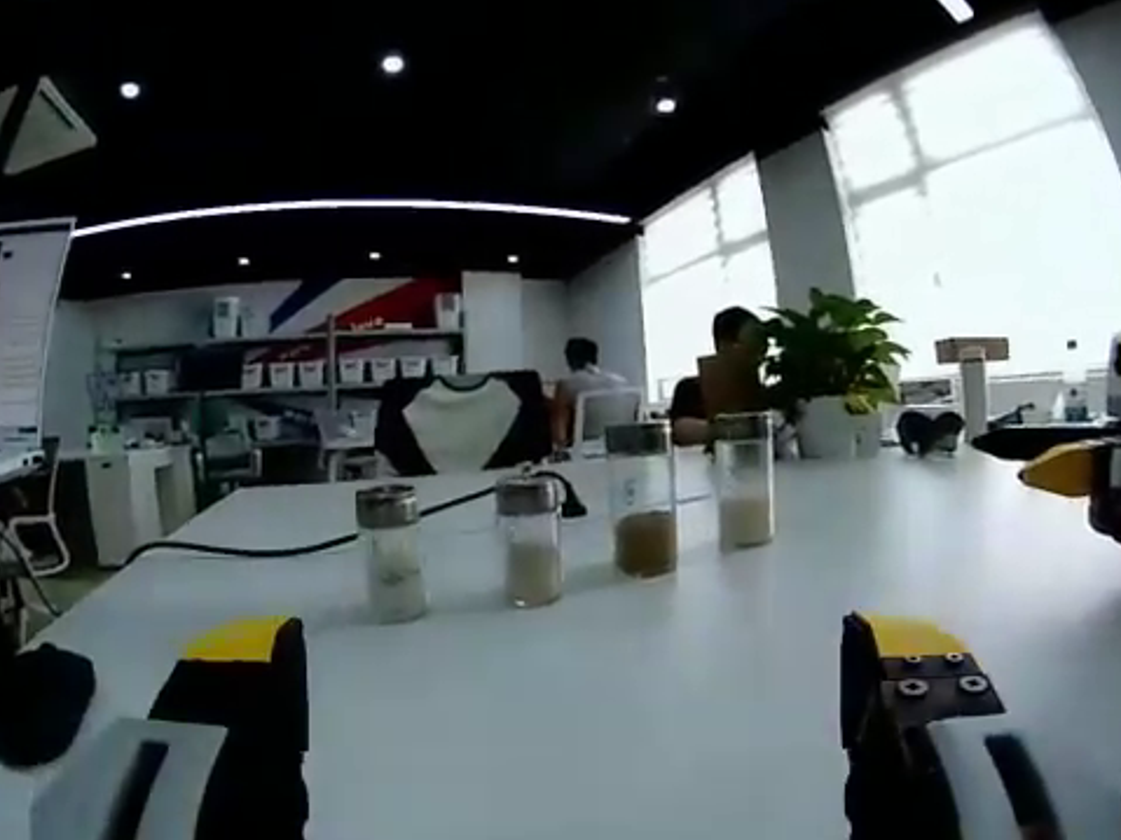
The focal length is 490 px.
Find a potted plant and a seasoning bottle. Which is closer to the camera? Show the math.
Potted plant: at (829, 352), depth ≈ 92.1 cm
Seasoning bottle: at (642, 466), depth ≈ 37.0 cm
Comparison: 37.0 < 92.1
Closer: seasoning bottle
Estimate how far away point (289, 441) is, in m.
4.324
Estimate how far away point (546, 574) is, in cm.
32.4
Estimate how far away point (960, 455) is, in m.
0.743
